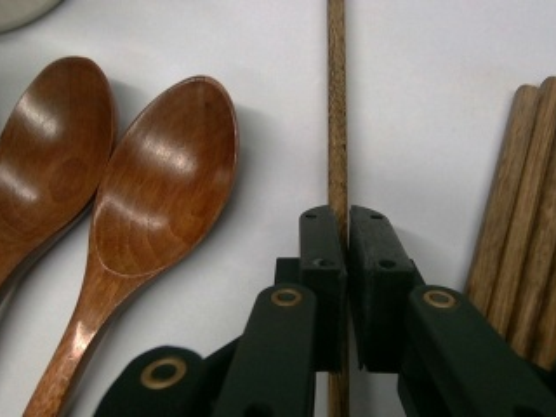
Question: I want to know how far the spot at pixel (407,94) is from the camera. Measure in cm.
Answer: 13.5 centimeters

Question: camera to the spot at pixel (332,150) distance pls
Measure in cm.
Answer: 12.6 centimeters

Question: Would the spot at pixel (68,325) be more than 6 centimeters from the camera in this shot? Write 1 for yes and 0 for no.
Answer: 1

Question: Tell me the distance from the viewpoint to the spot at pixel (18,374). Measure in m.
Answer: 0.116 meters

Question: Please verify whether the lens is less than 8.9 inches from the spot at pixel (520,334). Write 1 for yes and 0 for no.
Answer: 1

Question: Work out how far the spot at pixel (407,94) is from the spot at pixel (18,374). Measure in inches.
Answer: 6.1 inches

